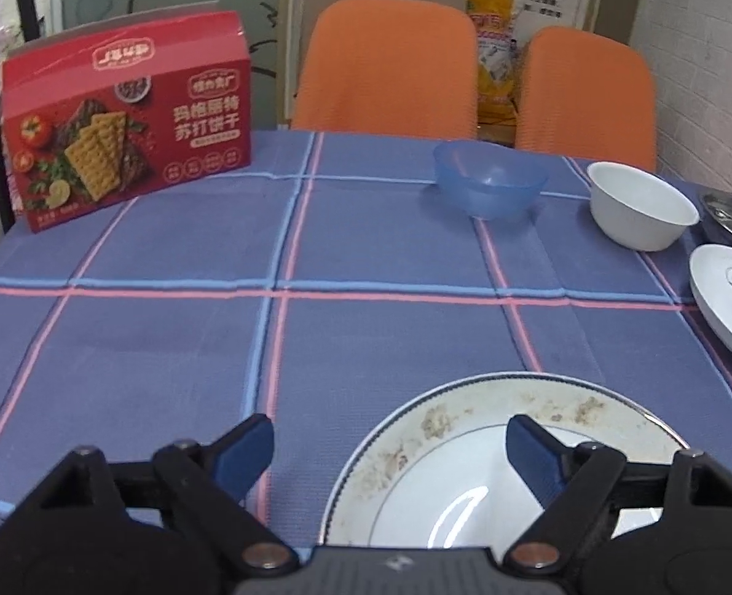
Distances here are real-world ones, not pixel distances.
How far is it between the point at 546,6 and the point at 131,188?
1286 mm

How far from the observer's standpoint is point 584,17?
1.09m

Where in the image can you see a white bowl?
[641, 206]

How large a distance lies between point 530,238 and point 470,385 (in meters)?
0.20

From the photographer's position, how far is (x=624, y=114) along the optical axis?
2.783 ft

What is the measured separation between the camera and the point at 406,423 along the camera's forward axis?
0.573ft

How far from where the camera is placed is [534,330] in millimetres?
264

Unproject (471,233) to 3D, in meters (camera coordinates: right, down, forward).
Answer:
(0.081, -0.049, 0.343)

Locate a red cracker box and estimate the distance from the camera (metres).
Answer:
(125, 117), 0.314 metres

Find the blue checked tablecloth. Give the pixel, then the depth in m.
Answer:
[389,271], 0.299 m

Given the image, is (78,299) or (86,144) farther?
(86,144)

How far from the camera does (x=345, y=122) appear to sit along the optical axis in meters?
0.85

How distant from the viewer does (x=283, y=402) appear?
0.21m

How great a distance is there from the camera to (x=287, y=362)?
233mm

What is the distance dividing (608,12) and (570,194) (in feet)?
3.73

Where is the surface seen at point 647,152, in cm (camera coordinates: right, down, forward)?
(64.4, -34.4, 87.4)

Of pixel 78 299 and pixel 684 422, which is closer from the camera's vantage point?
pixel 684 422

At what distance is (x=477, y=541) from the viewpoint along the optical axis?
16.0cm

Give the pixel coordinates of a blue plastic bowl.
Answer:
(488, 179)

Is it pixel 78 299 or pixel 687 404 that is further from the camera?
pixel 78 299

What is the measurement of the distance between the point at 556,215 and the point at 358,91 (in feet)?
1.91
